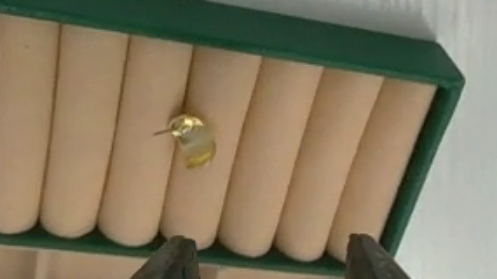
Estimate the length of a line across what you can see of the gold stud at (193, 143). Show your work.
Actual size ≈ 1.6 cm
Edges: (170, 119), (211, 161)
Size in pixels = √((211 − 170)² + (161 − 119)²) = 59 px
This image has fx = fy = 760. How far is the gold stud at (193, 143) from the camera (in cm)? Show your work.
Distance from the camera = focal length × actual size / size in pixels = 760 × 1.6 / 59 = 20.6 cm
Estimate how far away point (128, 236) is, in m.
0.21
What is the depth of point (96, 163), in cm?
19.6
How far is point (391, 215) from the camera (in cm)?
21.9
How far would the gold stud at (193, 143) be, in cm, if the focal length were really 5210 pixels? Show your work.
Distance from the camera = focal length × actual size / size in pixels = 5210 × 1.6 / 59 = 141.3 cm
